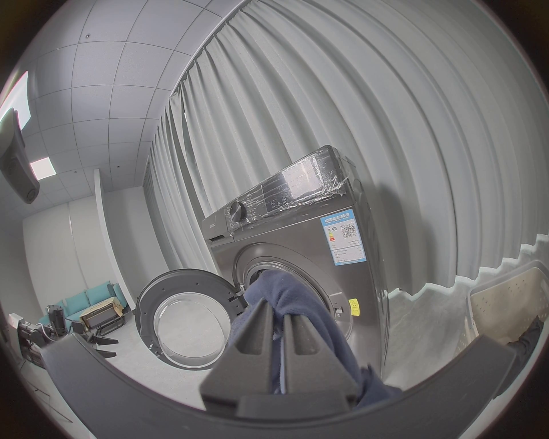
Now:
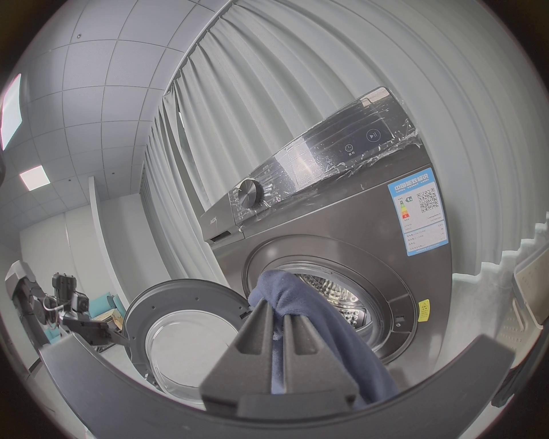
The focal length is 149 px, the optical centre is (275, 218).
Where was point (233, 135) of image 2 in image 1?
[233, 143]
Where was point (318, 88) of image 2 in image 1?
[310, 107]
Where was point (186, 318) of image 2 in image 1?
[188, 299]
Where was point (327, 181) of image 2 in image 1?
[286, 211]
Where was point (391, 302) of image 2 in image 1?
[330, 297]
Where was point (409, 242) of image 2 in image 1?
[335, 256]
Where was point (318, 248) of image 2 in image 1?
[281, 253]
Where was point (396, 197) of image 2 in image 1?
[326, 226]
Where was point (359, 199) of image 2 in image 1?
[303, 225]
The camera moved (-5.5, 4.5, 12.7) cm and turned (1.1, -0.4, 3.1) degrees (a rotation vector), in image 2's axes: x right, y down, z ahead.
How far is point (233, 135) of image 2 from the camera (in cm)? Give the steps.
In image 1: (233, 143)
Lens distortion: too large to triangulate
Depth ~ 97.2 cm
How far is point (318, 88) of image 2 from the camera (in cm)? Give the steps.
In image 1: (310, 107)
Lens distortion: too large to triangulate
Depth ~ 59.5 cm
